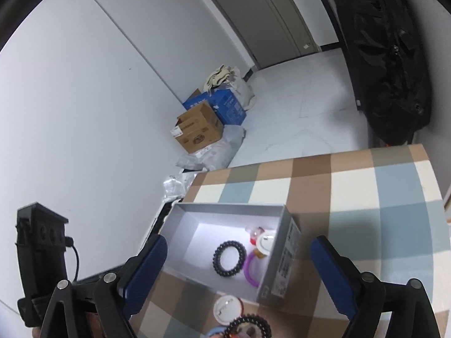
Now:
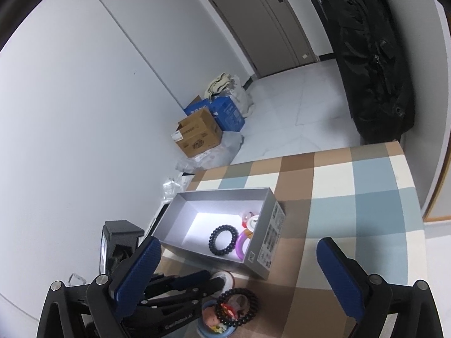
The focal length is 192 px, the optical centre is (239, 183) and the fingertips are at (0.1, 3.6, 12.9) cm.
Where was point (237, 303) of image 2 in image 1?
[248, 335]
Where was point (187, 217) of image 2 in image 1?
[187, 229]
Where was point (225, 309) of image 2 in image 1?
out of view
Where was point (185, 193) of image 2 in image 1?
[184, 204]
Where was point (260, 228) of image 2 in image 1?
[275, 254]
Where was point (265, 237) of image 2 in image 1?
[279, 264]
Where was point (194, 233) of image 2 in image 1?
[196, 248]
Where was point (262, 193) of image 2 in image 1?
[276, 210]
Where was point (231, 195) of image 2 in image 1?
[238, 210]
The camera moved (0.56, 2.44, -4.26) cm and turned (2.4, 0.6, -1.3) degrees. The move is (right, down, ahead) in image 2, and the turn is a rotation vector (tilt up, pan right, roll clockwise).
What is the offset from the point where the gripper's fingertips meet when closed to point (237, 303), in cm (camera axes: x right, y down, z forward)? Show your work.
Match in image 1: (248, 335)
Lens distortion: too large to triangulate
Depth ≈ 19.8 cm
Right of the camera ≈ -0.2 cm
Down from the camera ≈ 14.5 cm
Offset = (right, down, depth) − fingertips = (-0.2, 14.5, 19.8) − (0.1, 3.6, 12.9) = (-0.3, 10.9, 6.9) cm
Would the fingertips close on that exact spot? no
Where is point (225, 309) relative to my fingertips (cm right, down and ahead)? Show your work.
Match in image 1: out of view, so can't triangulate
Depth ≈ 18.5 cm
Right of the camera ≈ -1.6 cm
Down from the camera ≈ 14.5 cm
Offset = (right, down, depth) − fingertips = (-1.6, 14.5, 18.5) − (0.1, 3.6, 12.9) = (-1.7, 10.9, 5.6) cm
Would the fingertips close on that exact spot? no
